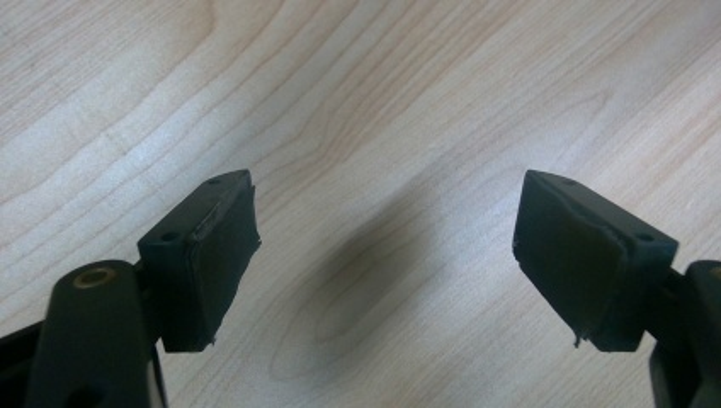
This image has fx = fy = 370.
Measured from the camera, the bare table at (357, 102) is 0.15 meters away.
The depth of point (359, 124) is 0.14 meters.
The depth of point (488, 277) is 0.14 meters.
